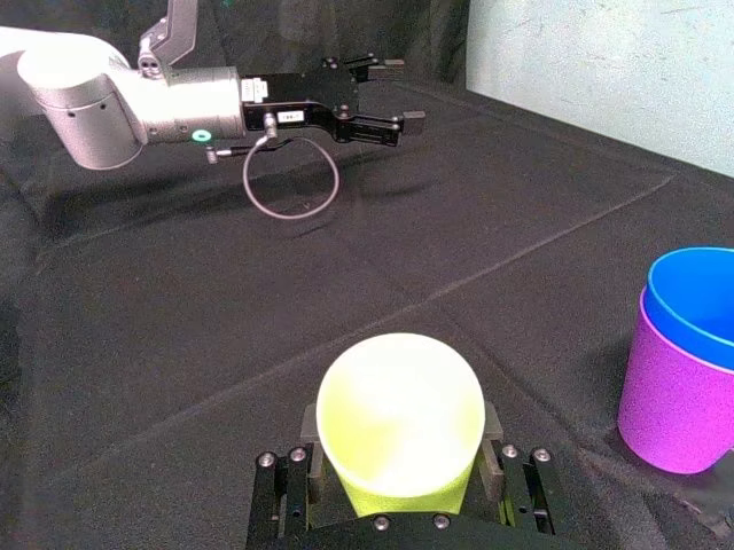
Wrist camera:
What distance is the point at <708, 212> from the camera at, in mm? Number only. 385
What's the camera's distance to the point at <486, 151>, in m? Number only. 0.519
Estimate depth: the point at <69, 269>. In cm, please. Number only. 39.9
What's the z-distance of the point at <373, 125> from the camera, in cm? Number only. 36.8
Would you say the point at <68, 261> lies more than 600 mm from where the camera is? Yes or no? No.
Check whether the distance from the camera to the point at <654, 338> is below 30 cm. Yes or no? Yes.
